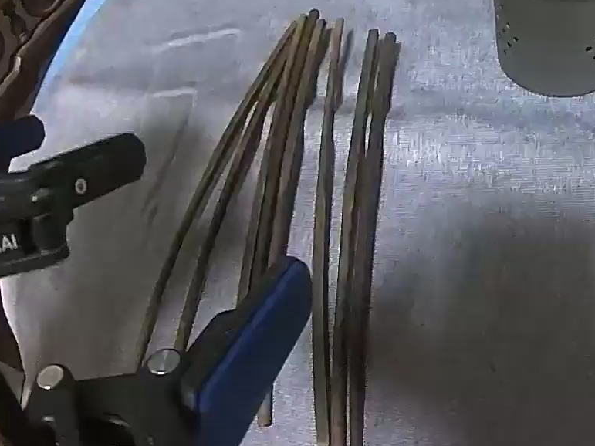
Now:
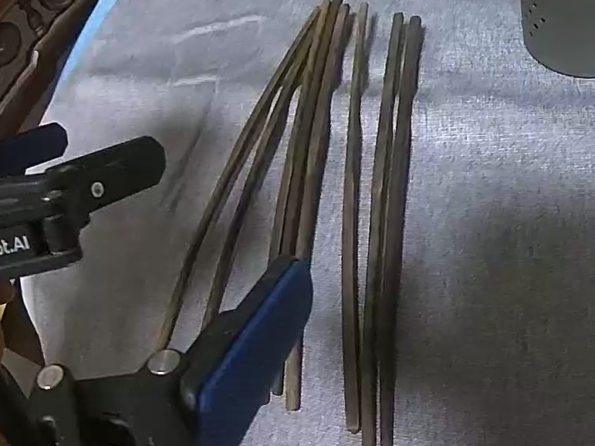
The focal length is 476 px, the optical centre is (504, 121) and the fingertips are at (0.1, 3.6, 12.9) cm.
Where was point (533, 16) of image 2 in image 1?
[507, 35]
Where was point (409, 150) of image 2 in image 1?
[381, 168]
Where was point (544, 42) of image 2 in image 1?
[517, 61]
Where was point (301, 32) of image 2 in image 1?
[277, 47]
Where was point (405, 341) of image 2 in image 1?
[375, 360]
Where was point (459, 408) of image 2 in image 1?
[426, 428]
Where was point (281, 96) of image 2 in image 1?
[256, 111]
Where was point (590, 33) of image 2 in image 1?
[563, 53]
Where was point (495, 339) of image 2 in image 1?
[463, 360]
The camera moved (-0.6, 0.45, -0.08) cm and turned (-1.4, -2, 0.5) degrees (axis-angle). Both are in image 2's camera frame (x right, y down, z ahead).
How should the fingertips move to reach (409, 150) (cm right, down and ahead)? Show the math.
Match in image 1: (381, 168)
Lens distortion: too large to triangulate
Depth by eye ≈ 23.9 cm
Right of the camera = (x - centre x) * depth / focal length = (409 - 504) * 23.9 / 476 = -4.8 cm
Down from the camera = (y - centre y) * depth / focal length = (150 - 121) * 23.9 / 476 = 1.5 cm
Offset = (right, down, depth) - fingertips = (-4.8, 1.5, 23.9) - (0.1, 3.6, 12.9) = (-4.9, -2.1, 11.0) cm
Between the fingers? no
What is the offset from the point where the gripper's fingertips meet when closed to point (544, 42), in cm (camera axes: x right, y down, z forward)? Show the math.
Match in image 1: (517, 61)
Lens distortion: small
With the camera's turn undone = (517, 61) rotated by (1.4, 2, -0.5) degrees = (533, 49)
Parallax in x = 533 - 544 = -11 px
Pixels from centre = 533 - 504 = 29 px
Depth = (focal length * move right - pixels from centre * move ahead) / parallax = (476 * (-0.6) - 29 * (-0.08)) / (-11) = (-285.6 - (-2.32)) / (-11) = -283.28 / (-11) = 25.8 cm
Right of the camera = (x - centre x) * depth / focal length = (544 - 504) * 25.8 / 476 = 2.2 cm
Down from the camera = (y - centre y) * depth / focal length = (42 - 121) * 25.8 / 476 = -4.3 cm
Offset = (right, down, depth) - fingertips = (2.2, -4.3, 25.8) - (0.1, 3.6, 12.9) = (2.1, -7.9, 12.9) cm
Between the fingers? no
